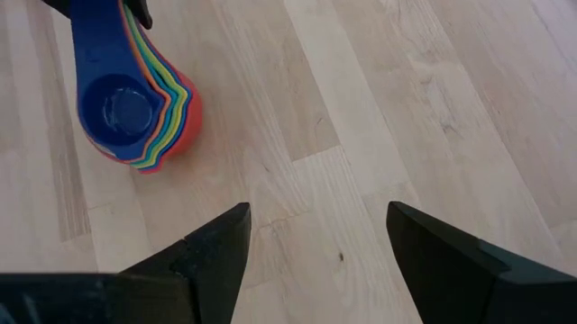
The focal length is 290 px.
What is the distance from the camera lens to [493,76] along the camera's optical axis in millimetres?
280

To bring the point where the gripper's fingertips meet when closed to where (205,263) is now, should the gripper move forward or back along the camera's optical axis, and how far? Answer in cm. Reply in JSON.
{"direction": "back", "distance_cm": 4.5}

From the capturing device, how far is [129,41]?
188 mm

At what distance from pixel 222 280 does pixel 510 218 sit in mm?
273

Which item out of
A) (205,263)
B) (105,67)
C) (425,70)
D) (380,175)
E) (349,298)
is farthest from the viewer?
(425,70)

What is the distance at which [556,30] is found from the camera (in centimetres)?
28.9

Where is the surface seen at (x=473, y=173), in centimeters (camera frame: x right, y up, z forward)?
(16.4, -0.8, 26.0)

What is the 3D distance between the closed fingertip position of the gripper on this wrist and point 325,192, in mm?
152

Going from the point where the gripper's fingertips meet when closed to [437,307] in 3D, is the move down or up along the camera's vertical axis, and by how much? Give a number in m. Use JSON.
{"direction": "down", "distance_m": 0.019}

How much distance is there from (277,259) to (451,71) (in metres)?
0.241

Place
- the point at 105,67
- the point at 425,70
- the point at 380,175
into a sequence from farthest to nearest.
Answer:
1. the point at 425,70
2. the point at 380,175
3. the point at 105,67

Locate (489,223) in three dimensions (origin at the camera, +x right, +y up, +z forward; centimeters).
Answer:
(17.2, -5.2, 25.0)

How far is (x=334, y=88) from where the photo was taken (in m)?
0.281

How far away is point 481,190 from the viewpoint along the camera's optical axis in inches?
10.11

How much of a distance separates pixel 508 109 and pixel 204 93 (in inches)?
11.37

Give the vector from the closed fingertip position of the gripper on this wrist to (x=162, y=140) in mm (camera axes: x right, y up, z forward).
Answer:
(-101, 35, 100)

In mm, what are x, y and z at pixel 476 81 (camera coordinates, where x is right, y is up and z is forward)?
(179, 79, 279)

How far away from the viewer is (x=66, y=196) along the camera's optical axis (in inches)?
10.37

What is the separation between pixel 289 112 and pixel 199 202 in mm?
116

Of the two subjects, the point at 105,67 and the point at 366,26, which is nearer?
the point at 105,67

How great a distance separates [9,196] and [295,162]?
26.2 cm

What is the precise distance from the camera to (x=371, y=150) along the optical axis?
26.7 centimetres

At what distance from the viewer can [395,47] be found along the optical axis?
0.948ft

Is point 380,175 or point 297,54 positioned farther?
point 297,54

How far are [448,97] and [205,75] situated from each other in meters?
0.235

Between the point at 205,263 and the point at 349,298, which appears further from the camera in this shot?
the point at 349,298

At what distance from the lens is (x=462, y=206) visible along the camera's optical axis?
25.4 centimetres
